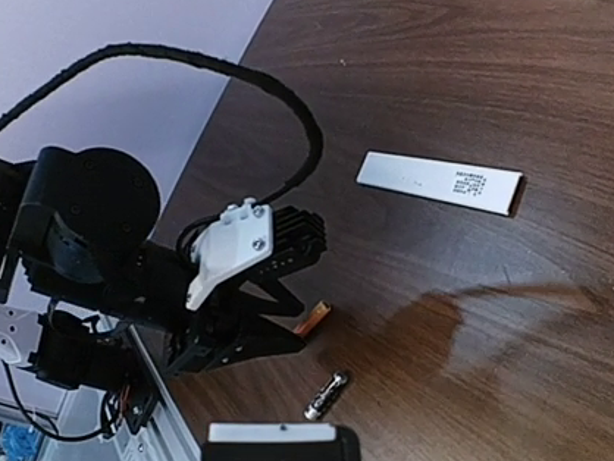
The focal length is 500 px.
(1) How far off is the spot at pixel (569,429) from whoever took this picture?
Solution: Close to 21.9 cm.
(2) Camera distance of the spot at pixel (347,287)?
Solution: Roughly 38.3 cm.
(3) Is the spot at pixel (294,319) more in the foreground than the spot at pixel (550,119)? Reply YES or NO.
Solution: NO
(4) Am I right that the spot at pixel (43,56) is closer to the camera than the spot at pixel (489,357), or not? Reply YES or NO.
Solution: NO
(5) Give me the depth of the spot at pixel (531,320).
Solution: About 26.0 cm from the camera.
(6) how far is the spot at pixel (550,119) from the spot at pixel (569,429) in real life
Solution: Straight line: 18.9 cm.
